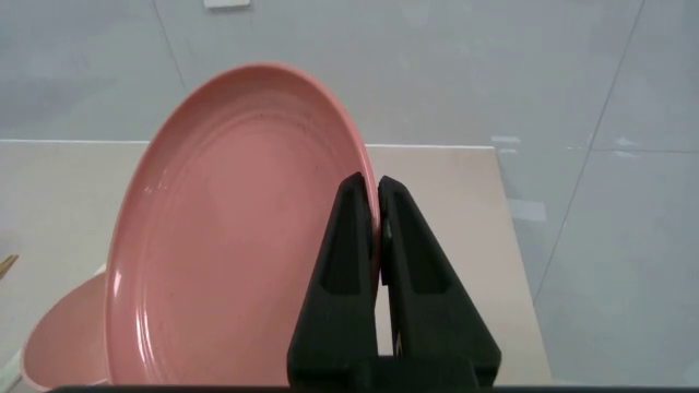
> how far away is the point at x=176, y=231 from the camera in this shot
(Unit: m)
I'd estimate 0.198 metres.
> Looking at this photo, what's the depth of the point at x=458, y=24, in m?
Around 0.558 metres.
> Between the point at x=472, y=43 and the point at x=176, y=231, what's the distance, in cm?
The distance is about 54.2 centimetres.
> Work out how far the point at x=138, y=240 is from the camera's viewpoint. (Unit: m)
Estimated at 0.204 metres.
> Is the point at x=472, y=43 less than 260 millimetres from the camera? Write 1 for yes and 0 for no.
0
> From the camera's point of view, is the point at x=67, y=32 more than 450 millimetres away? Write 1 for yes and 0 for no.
1
